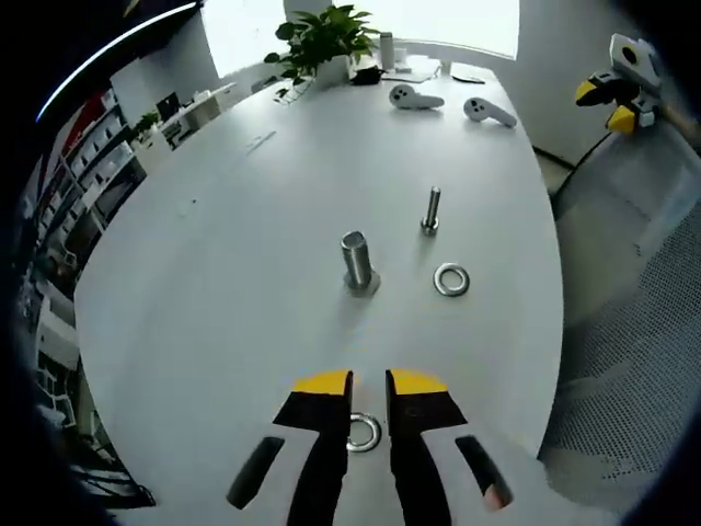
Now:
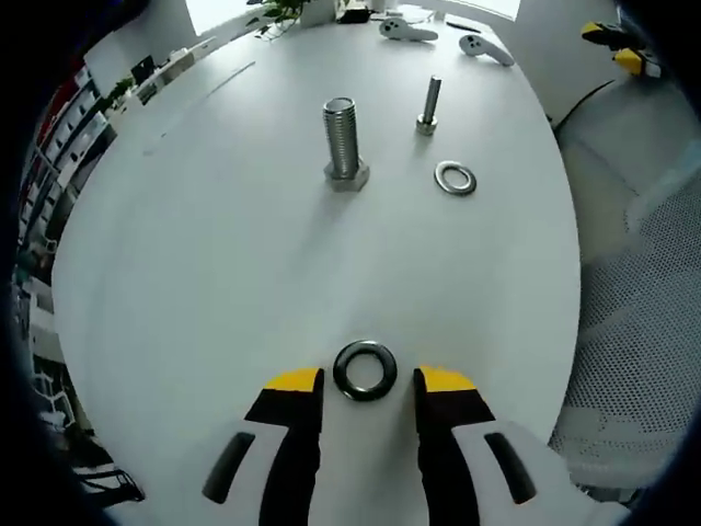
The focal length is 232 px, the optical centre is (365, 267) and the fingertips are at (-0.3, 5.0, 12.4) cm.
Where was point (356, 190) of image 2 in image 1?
[369, 296]
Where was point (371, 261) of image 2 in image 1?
[377, 356]
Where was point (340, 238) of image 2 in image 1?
[354, 339]
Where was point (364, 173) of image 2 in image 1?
[375, 282]
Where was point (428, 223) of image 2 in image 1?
[426, 324]
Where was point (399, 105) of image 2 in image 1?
[407, 193]
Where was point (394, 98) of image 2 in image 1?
[403, 182]
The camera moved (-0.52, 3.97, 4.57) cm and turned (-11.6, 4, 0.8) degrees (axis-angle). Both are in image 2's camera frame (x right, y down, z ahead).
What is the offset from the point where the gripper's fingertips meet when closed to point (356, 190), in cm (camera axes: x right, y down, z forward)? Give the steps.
In image 1: (369, 296)
Lens distortion: small
Without the rotation = (369, 296) rotated by (11.6, -4, -0.8) degrees = (353, 249)
Shift in y = 249 - 190 = 59 px
Pixels from centre = 249 - 267 = -18 px
Depth = (focal length · move down - pixels from centre · move ahead) / shift = (232 · 3.97 - (-18) · 4.57) / 59 = (921.04 - (-82.26)) / 59 = 1003.3 / 59 = 17.0 cm
Right of the camera ≈ -0.7 cm
Down from the camera ≈ -5.8 cm
From the fingertips = (right, down, depth) - fingertips = (-0.7, -5.8, 17.0) - (-0.3, 5.0, 12.4) = (-0.4, -10.8, 4.6) cm
Would the fingertips close on that exact spot? no
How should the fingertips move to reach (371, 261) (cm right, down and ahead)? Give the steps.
In image 1: (377, 356)
Lens distortion: too large to triangulate
Depth by eye ≈ 14.8 cm
Right of the camera = (x - centre x) · depth / focal length = (371 - 365) · 14.8 / 232 = 0.4 cm
Down from the camera = (y - centre y) · depth / focal length = (261 - 267) · 14.8 / 232 = -0.4 cm
From the fingertips = (right, down, depth) - fingertips = (0.4, -0.4, 14.8) - (-0.3, 5.0, 12.4) = (0.7, -5.4, 2.4) cm
Would the fingertips close on that exact spot? no
